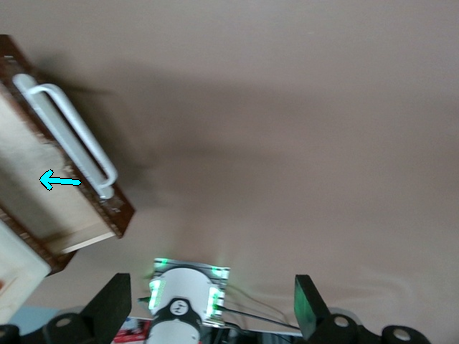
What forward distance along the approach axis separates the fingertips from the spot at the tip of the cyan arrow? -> About 0.302 metres.
